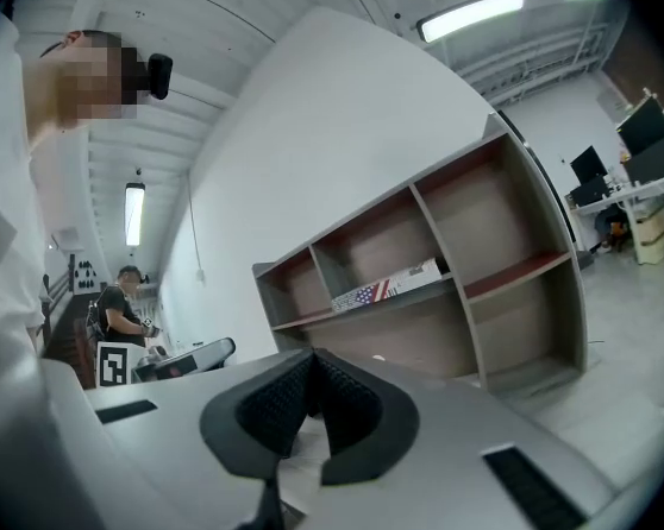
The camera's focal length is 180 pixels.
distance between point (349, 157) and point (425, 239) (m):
0.381
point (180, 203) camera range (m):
1.748
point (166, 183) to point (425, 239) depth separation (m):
1.117
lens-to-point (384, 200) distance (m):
0.409
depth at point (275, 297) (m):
0.708
